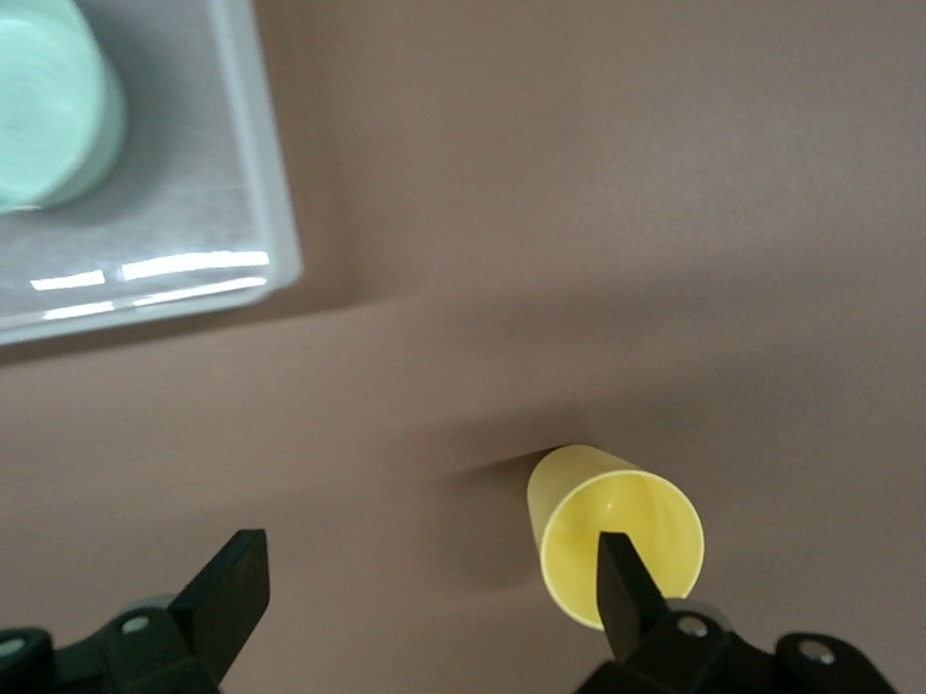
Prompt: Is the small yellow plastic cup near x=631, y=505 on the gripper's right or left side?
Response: right

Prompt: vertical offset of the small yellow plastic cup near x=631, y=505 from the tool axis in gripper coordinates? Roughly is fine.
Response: 4 centimeters down

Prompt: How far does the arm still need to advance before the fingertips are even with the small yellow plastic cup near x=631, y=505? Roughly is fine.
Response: 14 centimeters

